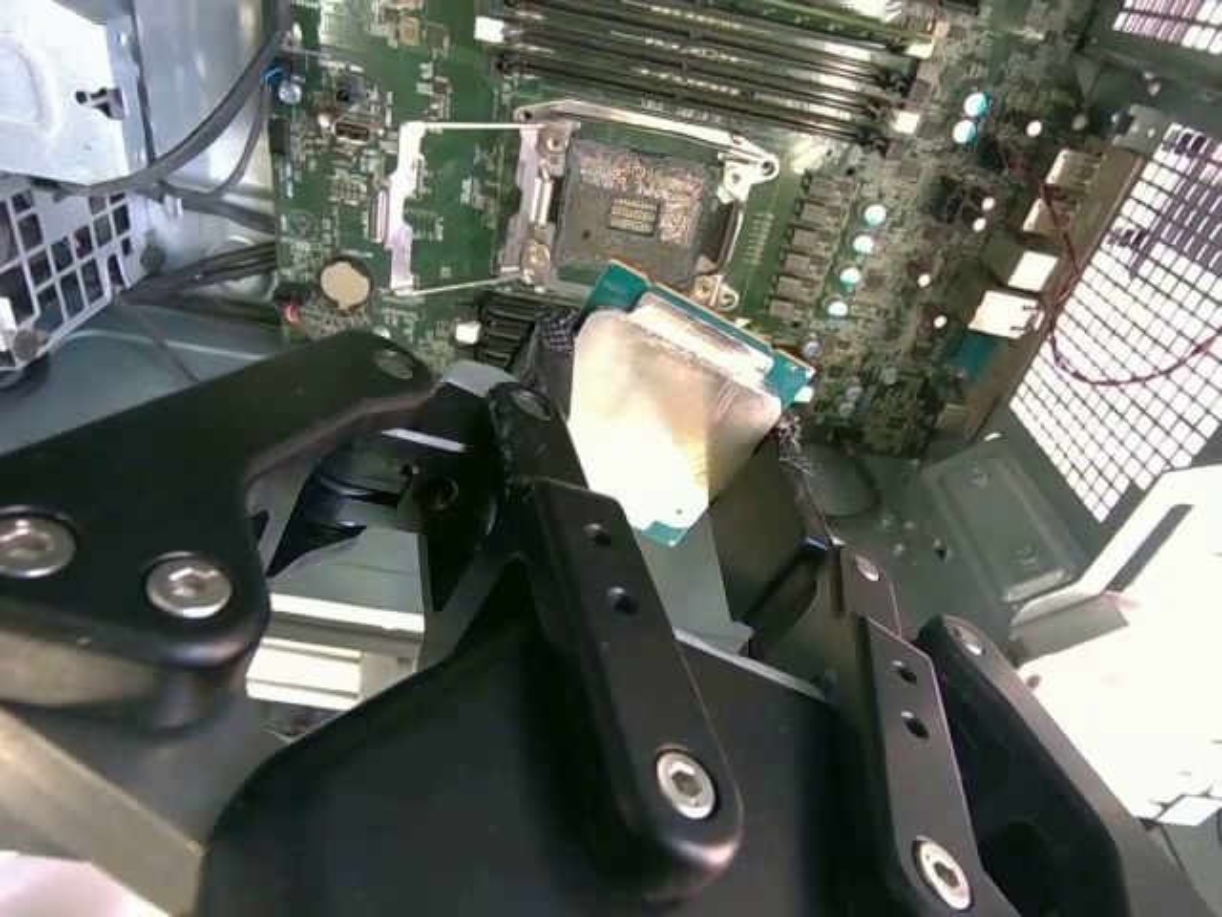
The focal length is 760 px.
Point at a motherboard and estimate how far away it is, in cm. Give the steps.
Location: (795, 161)
Edges: (279, 228), (1054, 228)
Apparent size = 1054 - 279 = 775 px
Physical size ≈ 30.5 cm
Depth = focal length · physical size / apparent size = 760 · 30.5 / 775 = 29.9 cm
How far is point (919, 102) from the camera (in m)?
0.262
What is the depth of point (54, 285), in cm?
27.4
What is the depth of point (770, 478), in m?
0.139
